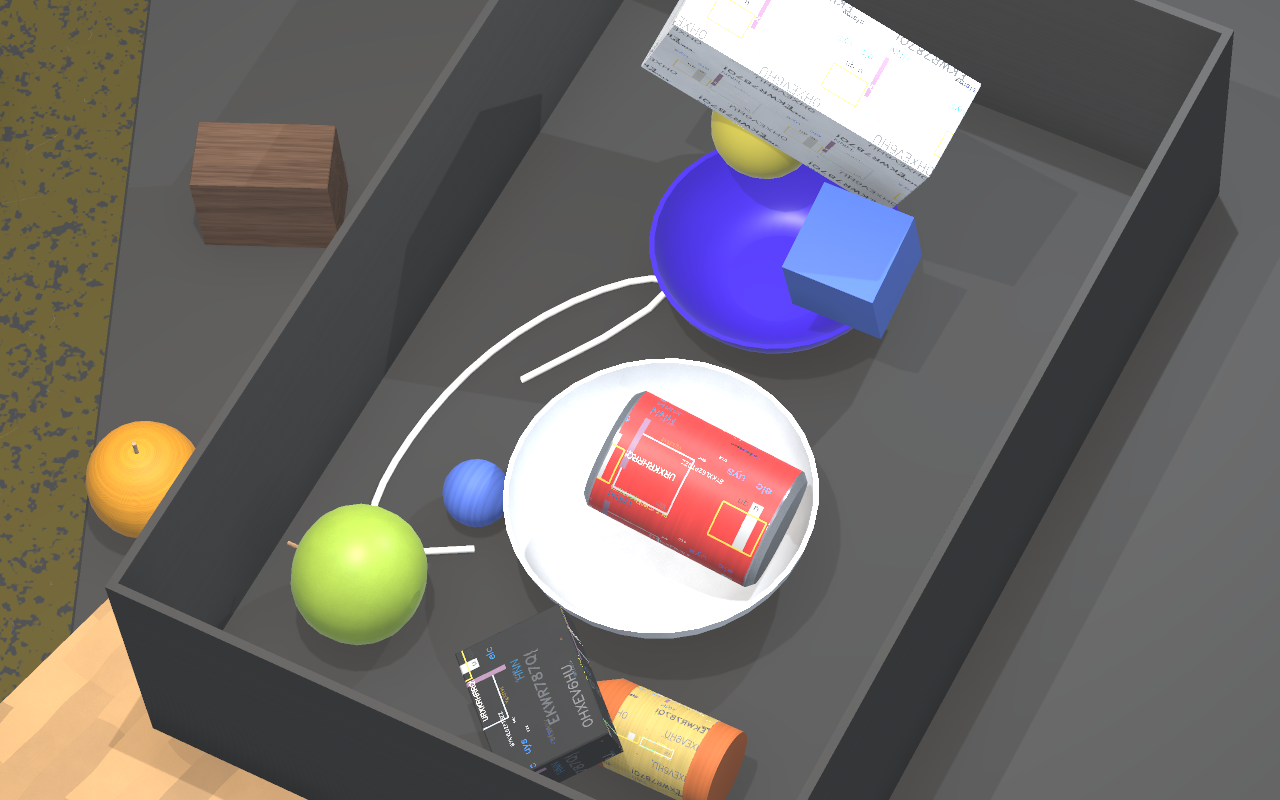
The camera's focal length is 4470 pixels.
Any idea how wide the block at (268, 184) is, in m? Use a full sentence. Width-wise, the block at (268, 184) comes in at 0.10 metres.
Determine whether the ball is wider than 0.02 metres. yes
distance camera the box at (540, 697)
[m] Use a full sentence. From the viewpoint of this photo, the box at (540, 697) is 2.49 metres away.
